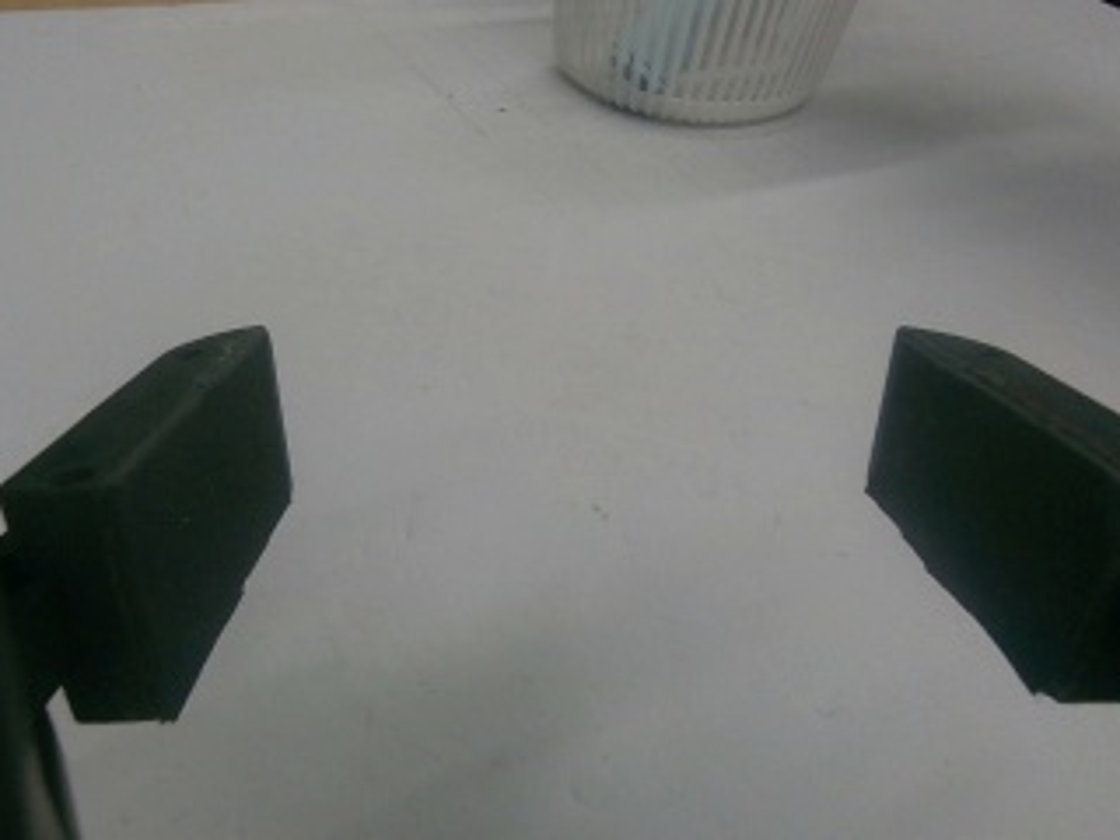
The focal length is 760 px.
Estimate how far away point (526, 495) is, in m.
0.174
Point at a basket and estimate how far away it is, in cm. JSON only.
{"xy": [701, 68], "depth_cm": 29.8}
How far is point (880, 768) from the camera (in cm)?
14.1
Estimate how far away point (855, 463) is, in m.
0.195
